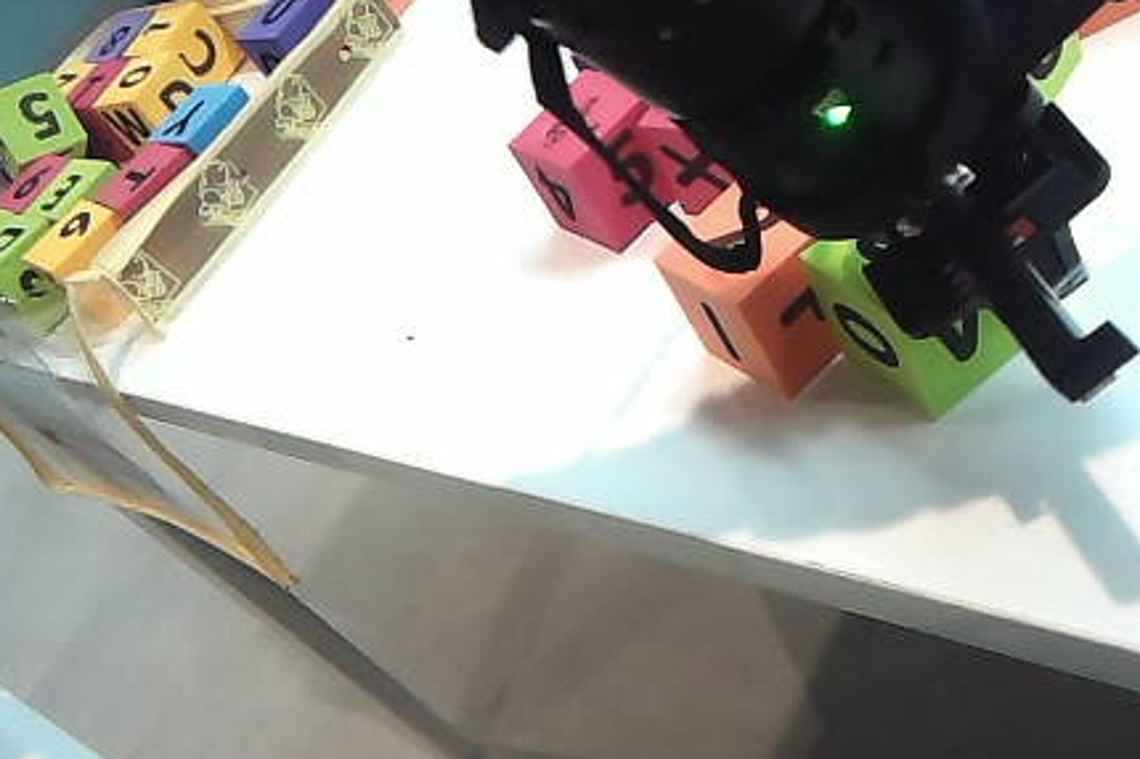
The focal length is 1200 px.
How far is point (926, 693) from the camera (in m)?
1.154
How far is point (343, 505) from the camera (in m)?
1.742
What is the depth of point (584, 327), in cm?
50.5
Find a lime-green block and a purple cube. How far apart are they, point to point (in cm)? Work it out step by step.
Lime-green block: at (30, 120), depth: about 81.2 cm
Purple cube: at (274, 33), depth: about 74.5 cm
Offset across the image: about 18.4 cm
Depth offset = 81.2 - 74.5 = 6.7 cm
Total distance = sqrt(offset across the image^2 + depth offset^2) = sqrt(18.4^2 + 6.7^2) = 19.6 cm
